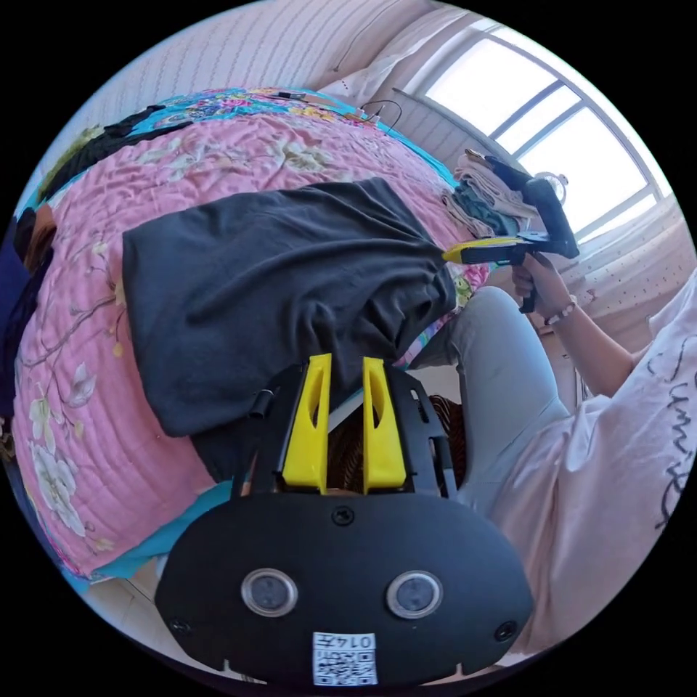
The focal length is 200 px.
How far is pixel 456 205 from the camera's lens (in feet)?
1.718

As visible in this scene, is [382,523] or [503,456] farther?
[503,456]

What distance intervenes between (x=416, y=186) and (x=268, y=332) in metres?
0.631

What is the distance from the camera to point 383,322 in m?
0.263

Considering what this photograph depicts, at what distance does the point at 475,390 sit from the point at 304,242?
0.369m

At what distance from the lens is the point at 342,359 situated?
0.227 m

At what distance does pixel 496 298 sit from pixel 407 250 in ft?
0.831

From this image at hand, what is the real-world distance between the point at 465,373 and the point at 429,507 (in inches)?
15.19

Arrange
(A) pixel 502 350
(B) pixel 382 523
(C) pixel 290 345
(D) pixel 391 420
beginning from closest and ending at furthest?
(B) pixel 382 523 → (D) pixel 391 420 → (C) pixel 290 345 → (A) pixel 502 350

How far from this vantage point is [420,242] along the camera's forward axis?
1.061ft

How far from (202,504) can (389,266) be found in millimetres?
390

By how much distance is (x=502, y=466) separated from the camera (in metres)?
0.213

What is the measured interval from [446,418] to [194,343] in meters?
0.391

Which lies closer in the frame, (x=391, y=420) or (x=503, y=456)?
(x=391, y=420)

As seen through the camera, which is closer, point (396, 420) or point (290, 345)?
point (396, 420)

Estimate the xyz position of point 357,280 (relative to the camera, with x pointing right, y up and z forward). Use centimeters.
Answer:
(0.6, 9.7, 25.7)

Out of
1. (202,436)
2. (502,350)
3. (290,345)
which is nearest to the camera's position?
(202,436)

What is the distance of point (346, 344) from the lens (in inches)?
9.22

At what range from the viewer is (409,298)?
0.297 m

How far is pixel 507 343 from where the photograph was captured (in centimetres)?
32.0

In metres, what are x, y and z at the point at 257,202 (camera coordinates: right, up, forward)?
(-0.138, 0.218, 0.226)

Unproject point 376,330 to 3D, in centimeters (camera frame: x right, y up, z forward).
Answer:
(3.0, 3.0, 25.7)

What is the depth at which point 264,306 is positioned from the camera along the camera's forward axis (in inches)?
7.66
